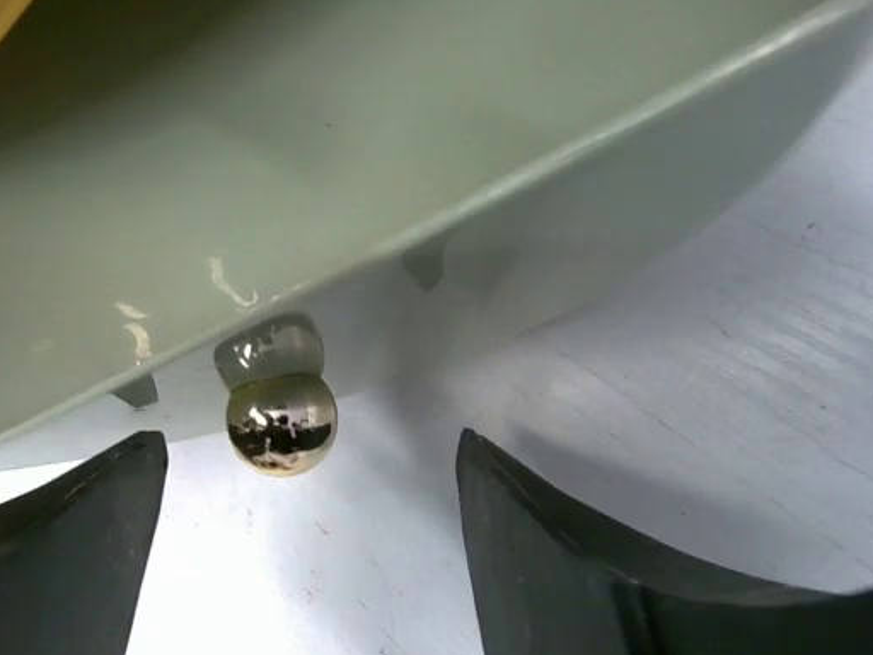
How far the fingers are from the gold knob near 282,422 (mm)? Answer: about 20 millimeters
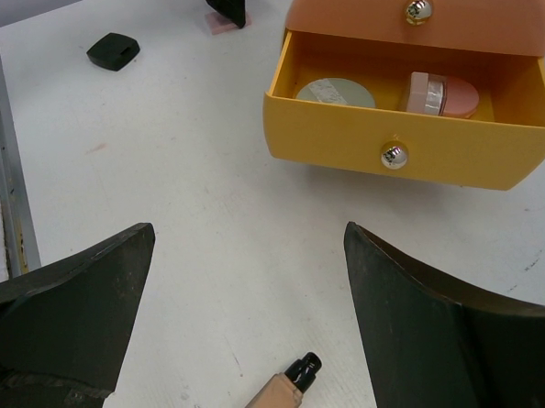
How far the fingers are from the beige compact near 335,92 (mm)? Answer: about 230 millimeters
